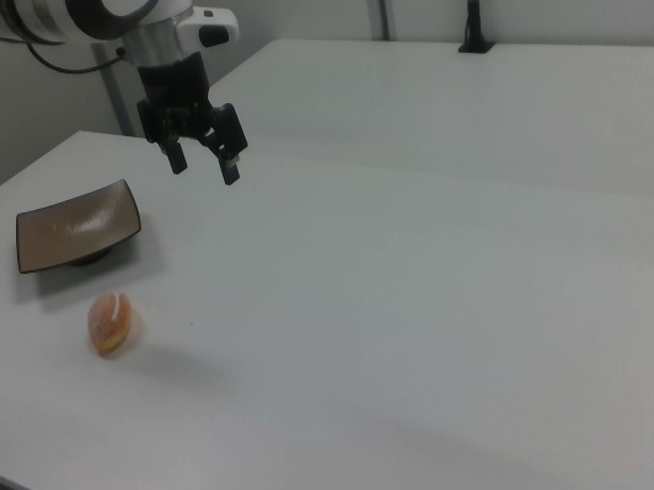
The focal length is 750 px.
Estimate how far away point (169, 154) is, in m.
0.95
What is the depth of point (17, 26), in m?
0.75
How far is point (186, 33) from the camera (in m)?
0.82
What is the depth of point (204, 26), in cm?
82.5
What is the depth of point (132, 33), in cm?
81.2
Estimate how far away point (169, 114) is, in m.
0.91
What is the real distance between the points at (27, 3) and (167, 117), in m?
0.22
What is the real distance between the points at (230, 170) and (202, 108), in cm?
8.3
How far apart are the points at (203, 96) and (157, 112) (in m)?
0.08
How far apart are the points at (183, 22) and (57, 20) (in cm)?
14.4
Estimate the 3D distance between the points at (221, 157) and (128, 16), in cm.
21.7
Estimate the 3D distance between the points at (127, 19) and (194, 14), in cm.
11.6
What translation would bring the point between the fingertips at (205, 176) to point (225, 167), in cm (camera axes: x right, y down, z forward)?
3.1, -0.9, -4.6
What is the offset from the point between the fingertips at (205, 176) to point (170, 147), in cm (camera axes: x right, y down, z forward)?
-4.6, -3.6, 0.2
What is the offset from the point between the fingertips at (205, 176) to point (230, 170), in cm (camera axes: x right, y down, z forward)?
3.7, -0.6, -4.6
